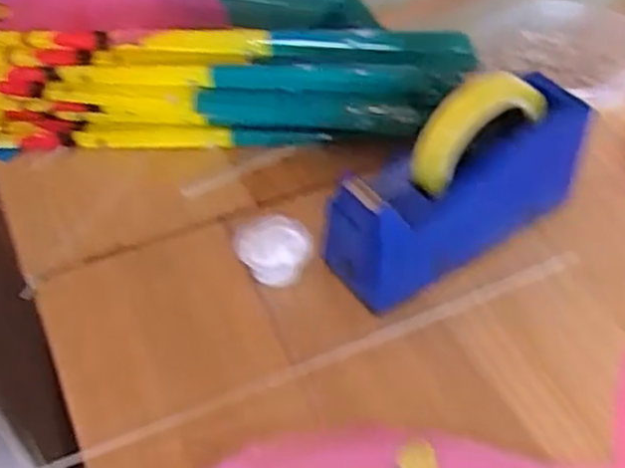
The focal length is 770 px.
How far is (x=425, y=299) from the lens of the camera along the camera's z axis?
0.56 m

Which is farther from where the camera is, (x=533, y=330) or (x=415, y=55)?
(x=415, y=55)

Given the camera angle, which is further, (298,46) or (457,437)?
(298,46)

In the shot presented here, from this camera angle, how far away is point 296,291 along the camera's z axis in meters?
0.60

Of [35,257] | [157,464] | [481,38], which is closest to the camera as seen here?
[157,464]

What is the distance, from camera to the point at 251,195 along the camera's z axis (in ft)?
2.12

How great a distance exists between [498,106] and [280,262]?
0.19 m

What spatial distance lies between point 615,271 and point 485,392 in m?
0.15

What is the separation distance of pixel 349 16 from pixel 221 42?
0.551ft

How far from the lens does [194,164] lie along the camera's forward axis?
2.254 ft

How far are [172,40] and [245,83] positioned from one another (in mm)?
81

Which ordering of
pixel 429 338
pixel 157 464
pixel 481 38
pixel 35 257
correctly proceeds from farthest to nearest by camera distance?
pixel 481 38
pixel 35 257
pixel 429 338
pixel 157 464

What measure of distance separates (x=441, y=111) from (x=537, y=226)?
135 mm

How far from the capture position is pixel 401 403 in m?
0.51

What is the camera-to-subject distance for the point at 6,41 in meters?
0.70

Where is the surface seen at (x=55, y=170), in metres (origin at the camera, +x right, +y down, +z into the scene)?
(-0.230, -0.056, 0.687)

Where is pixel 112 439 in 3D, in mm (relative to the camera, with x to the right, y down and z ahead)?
(-130, 134, 493)

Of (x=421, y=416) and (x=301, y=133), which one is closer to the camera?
(x=421, y=416)

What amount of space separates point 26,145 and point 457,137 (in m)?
0.40

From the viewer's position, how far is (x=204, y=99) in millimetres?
676

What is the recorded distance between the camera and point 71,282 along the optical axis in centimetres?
59.0

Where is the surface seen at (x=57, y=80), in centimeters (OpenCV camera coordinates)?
(-23.4, -14.1, 70.6)

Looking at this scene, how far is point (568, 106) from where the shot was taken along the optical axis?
561 millimetres
